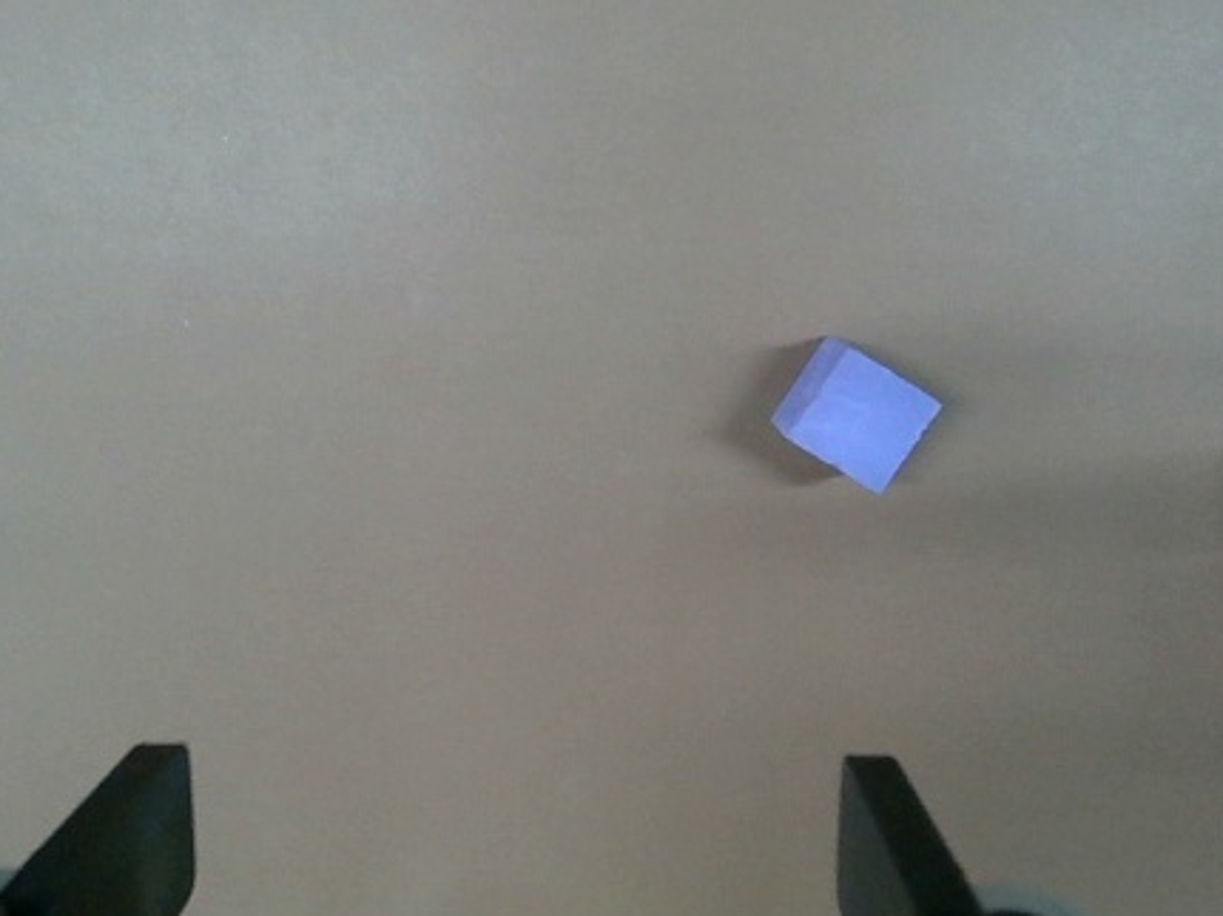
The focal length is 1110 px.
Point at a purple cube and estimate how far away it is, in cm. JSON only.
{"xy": [851, 413], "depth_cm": 58.3}
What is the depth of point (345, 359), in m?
0.638
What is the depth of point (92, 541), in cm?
65.5
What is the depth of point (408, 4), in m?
0.608
